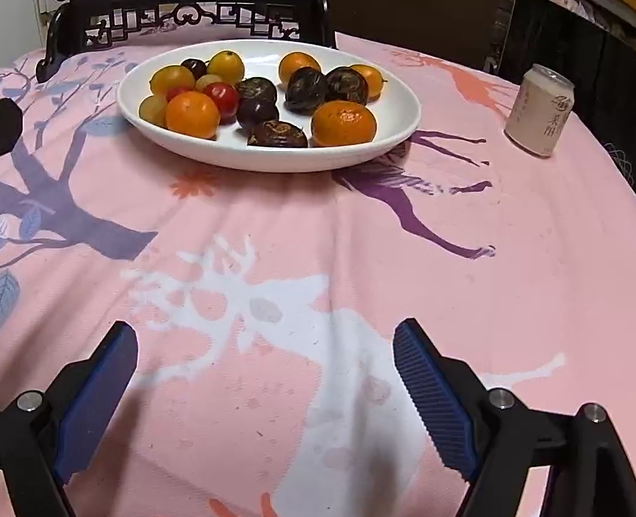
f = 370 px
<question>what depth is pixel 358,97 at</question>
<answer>Around 29.1 cm</answer>
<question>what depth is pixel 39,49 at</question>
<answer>Around 37.6 cm</answer>
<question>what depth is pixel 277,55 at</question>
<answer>Around 36.2 cm</answer>
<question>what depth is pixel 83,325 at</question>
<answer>Around 14.4 cm</answer>
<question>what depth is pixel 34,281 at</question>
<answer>Around 15.2 cm</answer>
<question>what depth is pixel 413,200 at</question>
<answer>Around 24.7 cm</answer>
